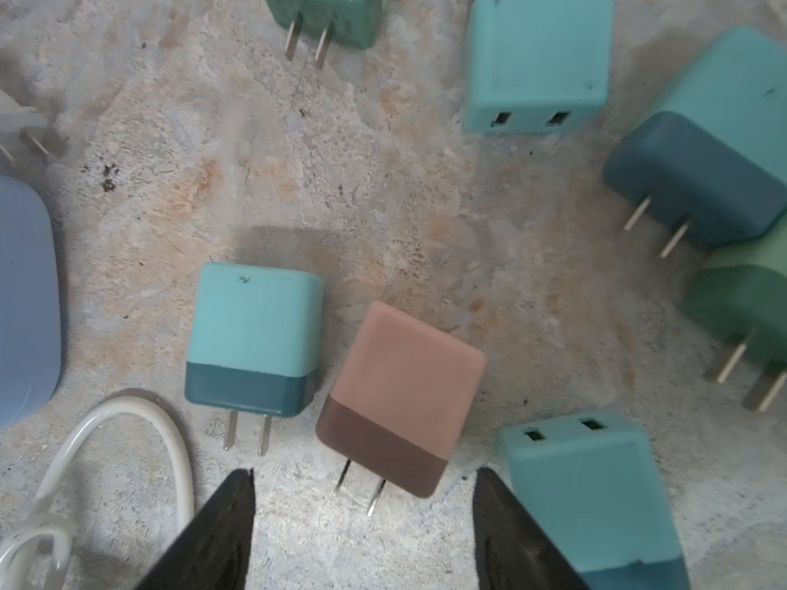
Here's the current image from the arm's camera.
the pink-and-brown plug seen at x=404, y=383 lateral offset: 1.7 cm right.
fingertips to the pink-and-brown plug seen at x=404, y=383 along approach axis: 3.0 cm.
